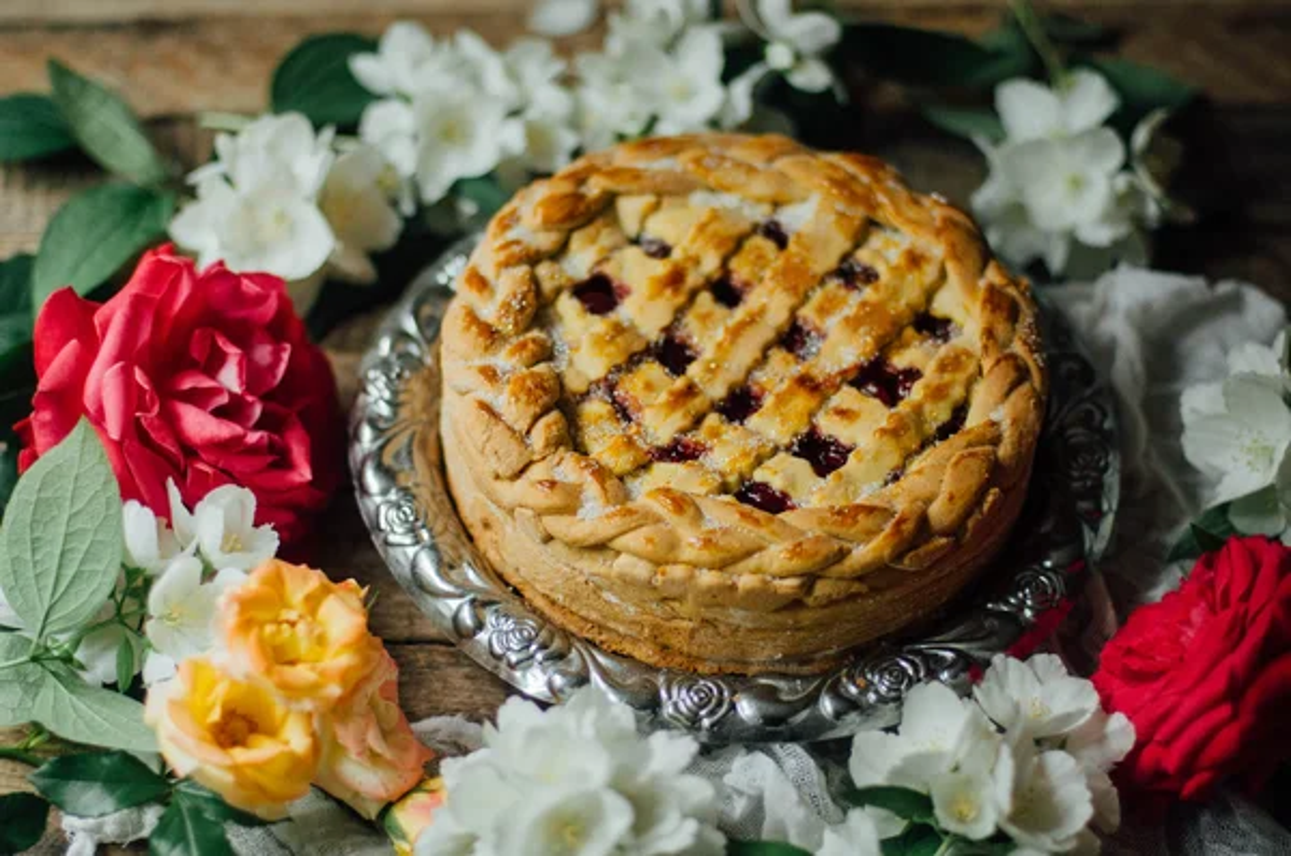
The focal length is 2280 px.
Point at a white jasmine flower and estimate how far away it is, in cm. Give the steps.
Position in the image: (261, 201)
Edge pixels: (224, 261), (308, 121)
Apparent span = √((308 - 224)² + (261 - 121)²) = 163 px
True span ≈ 6.5 cm
Distance = focal length × true span / apparent span = 2280 × 6.5 / 163 = 90.9 cm
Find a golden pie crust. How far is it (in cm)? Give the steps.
Position in the image: (739, 403)
Edge pixels: (446, 381), (1040, 420)
Apparent span = √((1040 - 446)² + (420 - 381)²) = 595 px
True span ≈ 22.0 cm
Distance = focal length × true span / apparent span = 2280 × 22.0 / 595 = 84.3 cm
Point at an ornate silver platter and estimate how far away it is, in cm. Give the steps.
Position in the image: (704, 697)
Edge pixels: (369, 530), (1072, 588)
Apparent span = √((1072 - 369)² + (588 - 530)²) = 705 px
True span ≈ 25.9 cm
Distance = focal length × true span / apparent span = 2280 × 25.9 / 705 = 83.8 cm
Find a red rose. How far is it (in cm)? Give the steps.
Position in the image: (190, 390)
Edge pixels: (39, 330), (336, 446)
Apparent span = √((336 - 39)² + (446 - 330)²) = 319 px
True span ≈ 11.8 cm
Distance = focal length × true span / apparent span = 2280 × 11.8 / 319 = 84.3 cm
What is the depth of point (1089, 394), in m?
0.900
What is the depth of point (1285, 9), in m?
1.116
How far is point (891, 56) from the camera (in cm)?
105.1
